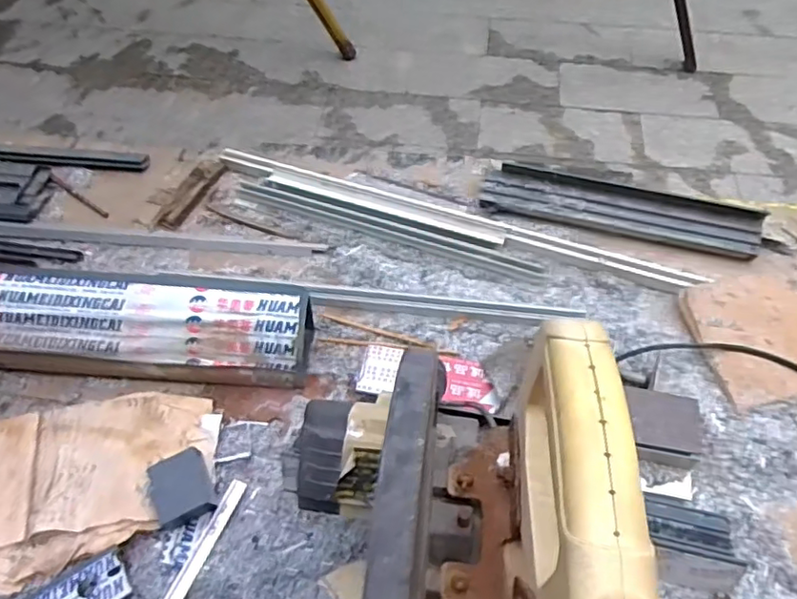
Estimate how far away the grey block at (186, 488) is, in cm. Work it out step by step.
Endpoints: (168, 457), (193, 518)
Real size: about 8.2 cm
Apparent size = sqrt((193 - 168)^2 + (518 - 457)^2) = 66 px
Focal length: about 610 px
Distance from the camera = focal length * real size / apparent size = 610 * 8.2 / 66 = 75.8 cm
